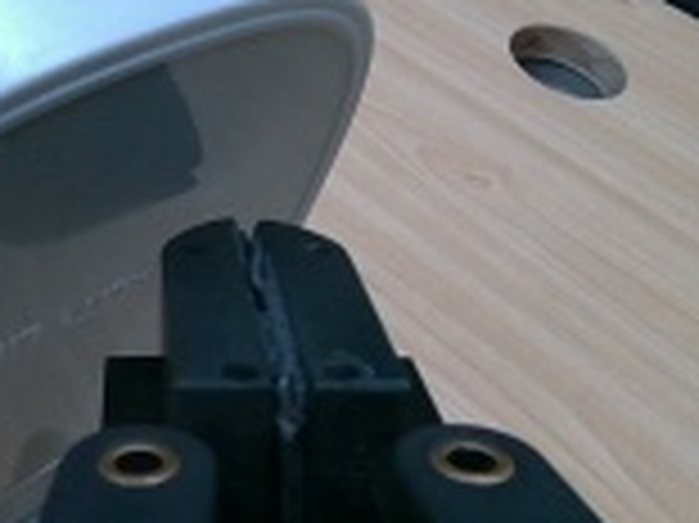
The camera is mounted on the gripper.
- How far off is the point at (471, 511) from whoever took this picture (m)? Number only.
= 0.069
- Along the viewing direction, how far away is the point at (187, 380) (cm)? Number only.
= 8.0
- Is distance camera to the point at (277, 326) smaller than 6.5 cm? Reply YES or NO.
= NO
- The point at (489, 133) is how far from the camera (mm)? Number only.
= 390
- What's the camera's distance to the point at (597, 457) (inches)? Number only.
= 11.8
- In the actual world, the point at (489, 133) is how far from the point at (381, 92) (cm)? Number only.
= 4.4
